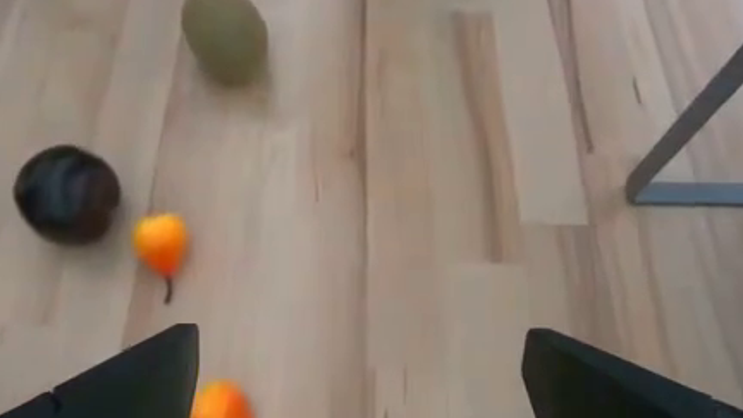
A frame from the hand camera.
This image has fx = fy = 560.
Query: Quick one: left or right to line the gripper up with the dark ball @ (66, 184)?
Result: Left.
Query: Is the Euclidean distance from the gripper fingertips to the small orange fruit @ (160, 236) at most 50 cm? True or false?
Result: True.
